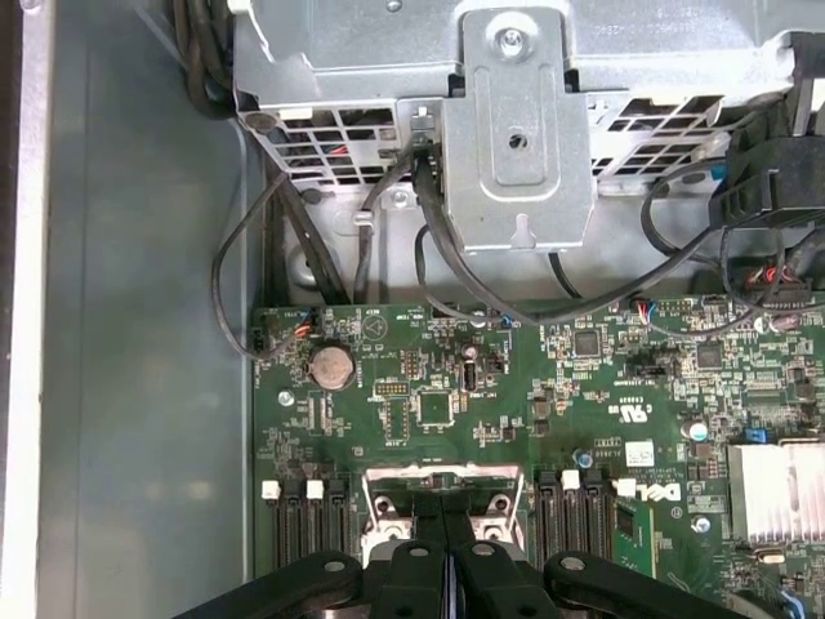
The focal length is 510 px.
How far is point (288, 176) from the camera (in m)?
0.249
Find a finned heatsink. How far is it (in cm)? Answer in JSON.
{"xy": [776, 486], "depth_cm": 22.8}
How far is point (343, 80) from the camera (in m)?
0.176
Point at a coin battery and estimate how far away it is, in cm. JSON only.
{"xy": [333, 366], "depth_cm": 24.3}
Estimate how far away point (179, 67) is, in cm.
18.9
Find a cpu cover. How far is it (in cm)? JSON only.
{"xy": [445, 472], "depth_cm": 24.3}
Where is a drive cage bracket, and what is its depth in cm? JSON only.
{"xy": [516, 129], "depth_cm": 17.1}
